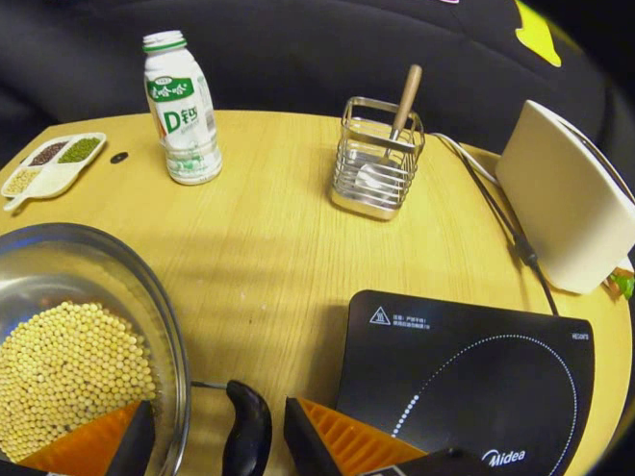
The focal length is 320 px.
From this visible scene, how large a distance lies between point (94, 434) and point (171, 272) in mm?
202

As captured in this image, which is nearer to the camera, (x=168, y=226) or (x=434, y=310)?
(x=434, y=310)

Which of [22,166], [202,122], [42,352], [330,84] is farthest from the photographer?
[330,84]

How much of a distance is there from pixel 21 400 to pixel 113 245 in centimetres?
15.4

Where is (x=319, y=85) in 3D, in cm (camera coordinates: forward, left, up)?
(55.0, -3.1, 34.1)

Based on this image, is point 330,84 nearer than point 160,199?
No

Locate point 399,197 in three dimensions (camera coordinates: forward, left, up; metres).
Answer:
(0.316, -0.088, 0.048)

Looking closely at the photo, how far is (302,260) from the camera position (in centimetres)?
28.7

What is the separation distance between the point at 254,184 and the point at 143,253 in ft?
0.52

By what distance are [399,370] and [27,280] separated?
0.27 metres

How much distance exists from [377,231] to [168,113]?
251 millimetres

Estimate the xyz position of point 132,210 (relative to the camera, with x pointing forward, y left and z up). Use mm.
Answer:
(312, 212, 43)

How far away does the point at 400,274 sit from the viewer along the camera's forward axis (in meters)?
0.29

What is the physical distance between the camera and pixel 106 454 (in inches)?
2.44

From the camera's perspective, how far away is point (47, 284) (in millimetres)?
155

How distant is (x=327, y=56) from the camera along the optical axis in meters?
0.50

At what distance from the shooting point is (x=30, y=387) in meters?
0.12

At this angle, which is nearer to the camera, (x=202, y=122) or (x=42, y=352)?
(x=42, y=352)

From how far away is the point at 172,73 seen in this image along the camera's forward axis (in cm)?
23.1

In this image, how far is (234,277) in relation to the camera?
0.27 meters

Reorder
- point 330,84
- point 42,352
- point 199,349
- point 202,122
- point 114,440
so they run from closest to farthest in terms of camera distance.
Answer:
point 114,440 → point 42,352 → point 199,349 → point 202,122 → point 330,84

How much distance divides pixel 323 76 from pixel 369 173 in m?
0.36

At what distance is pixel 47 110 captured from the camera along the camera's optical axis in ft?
1.45
